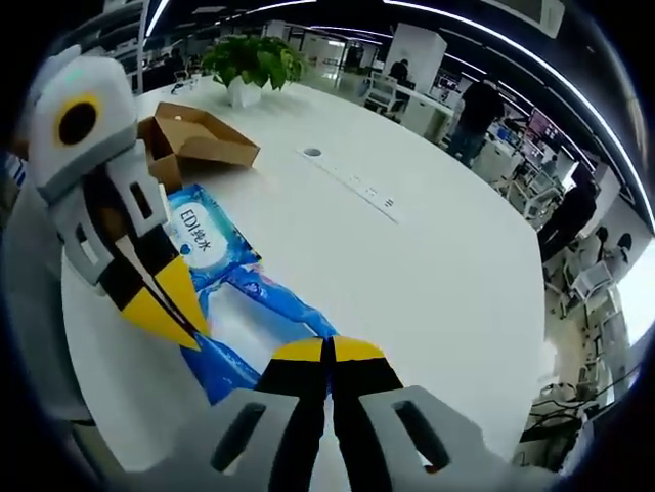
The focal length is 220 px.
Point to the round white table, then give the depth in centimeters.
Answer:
(409, 268), 30.5 centimeters

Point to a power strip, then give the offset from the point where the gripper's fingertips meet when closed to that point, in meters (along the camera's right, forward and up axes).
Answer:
(373, 196), offset (0.074, 0.273, 0.143)

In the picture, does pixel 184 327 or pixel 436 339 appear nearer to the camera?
pixel 184 327

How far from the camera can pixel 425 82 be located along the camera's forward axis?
147.32 inches

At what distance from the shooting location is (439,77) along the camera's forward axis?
3.79m

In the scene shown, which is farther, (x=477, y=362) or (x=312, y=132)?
(x=312, y=132)

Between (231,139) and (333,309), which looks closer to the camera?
(333,309)

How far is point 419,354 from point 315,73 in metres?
6.56

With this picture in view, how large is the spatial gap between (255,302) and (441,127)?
3.47m

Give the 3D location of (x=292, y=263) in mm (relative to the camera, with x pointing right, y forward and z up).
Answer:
(-46, 270, -27)

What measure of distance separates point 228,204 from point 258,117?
0.43 meters

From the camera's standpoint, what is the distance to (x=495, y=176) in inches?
79.05

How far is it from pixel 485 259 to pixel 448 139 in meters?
2.62

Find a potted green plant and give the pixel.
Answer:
(251, 60)

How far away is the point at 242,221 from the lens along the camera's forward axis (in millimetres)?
296

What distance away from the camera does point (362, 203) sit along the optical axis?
1.241 feet

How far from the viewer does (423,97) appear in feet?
7.93

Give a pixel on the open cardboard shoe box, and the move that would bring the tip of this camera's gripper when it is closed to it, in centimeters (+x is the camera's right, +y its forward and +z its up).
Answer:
(193, 138), offset (-19.8, 10.5, 19.9)

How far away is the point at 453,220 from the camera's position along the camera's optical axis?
0.42 m

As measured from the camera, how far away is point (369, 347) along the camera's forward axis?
0.293ft

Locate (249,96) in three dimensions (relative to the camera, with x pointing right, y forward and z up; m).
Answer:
(-0.287, 0.615, 0.527)
